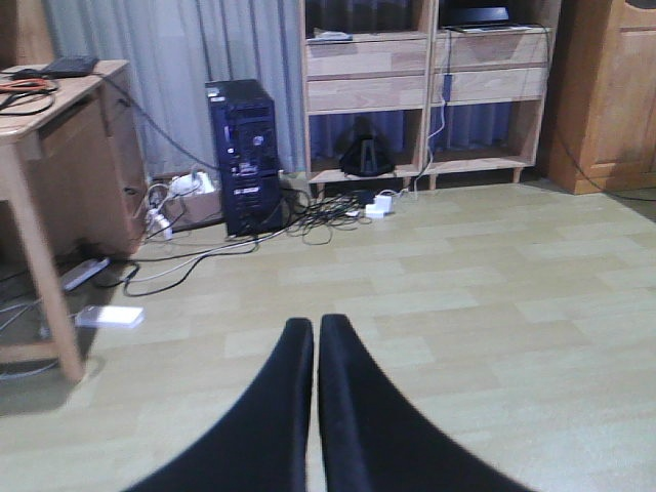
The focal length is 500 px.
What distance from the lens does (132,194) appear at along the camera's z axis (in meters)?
2.149

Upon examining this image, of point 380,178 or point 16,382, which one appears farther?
point 380,178

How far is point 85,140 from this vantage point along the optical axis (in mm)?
1923

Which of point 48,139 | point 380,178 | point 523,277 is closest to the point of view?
point 48,139

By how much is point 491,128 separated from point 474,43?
712 millimetres

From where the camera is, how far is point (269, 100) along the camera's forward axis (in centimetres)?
202.8

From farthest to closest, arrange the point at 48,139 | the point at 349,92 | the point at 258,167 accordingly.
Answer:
the point at 349,92 > the point at 258,167 > the point at 48,139

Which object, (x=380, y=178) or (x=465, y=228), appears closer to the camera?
(x=465, y=228)

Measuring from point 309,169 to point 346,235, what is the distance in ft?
1.606

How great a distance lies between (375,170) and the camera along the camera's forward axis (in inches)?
98.85

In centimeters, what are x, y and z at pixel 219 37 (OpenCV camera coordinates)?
(-48.9, -94.7, 256.9)

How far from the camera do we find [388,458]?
64 millimetres

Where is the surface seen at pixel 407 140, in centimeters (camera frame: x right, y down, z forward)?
(48.7, -45.3, 273.0)

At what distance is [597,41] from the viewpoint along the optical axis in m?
2.238

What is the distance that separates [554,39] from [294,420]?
2.670m

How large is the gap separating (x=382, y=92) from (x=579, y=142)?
976mm

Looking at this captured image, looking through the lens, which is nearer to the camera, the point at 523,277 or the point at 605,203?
the point at 523,277

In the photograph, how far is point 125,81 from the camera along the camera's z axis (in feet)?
6.988

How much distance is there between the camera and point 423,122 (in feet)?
8.044

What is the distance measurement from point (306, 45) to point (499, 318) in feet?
4.570

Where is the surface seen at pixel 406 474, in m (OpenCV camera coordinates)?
(0.011, 0.029, 0.060)

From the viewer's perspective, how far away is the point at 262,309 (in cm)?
174.4

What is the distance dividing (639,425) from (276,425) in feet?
4.861
